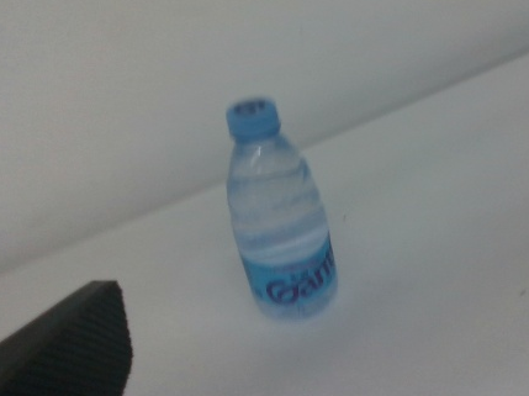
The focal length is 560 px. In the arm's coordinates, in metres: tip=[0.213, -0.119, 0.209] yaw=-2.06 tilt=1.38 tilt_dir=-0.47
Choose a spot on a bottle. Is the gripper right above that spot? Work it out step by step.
Bottle: pixel (278, 212)
Spot straight below the gripper: below the picture
Offset right in the picture ≈ -0.044 m
Offset up in the picture ≈ 0.198 m
Picture right, in the arm's axes = (cos(yaw), sin(yaw)) = (cos(-2.06), sin(-2.06)) = (-0.470, -0.883)
Picture up, in the arm's axes = (-sin(yaw), cos(yaw)) = (0.883, -0.470)
Move = offset right × picture right + offset up × picture up = -0.044 × (-0.470, -0.883) + 0.198 × (0.883, -0.470) = (0.196, -0.054) m
New position = tip + move = (0.213, -0.119) + (0.196, -0.054) = (0.409, -0.173) m
Length of the move = √(0.196² + (-0.054)²) = 0.203 m
Lined up (within 0.02 m)? 0.203 ≥ 0.02, so no
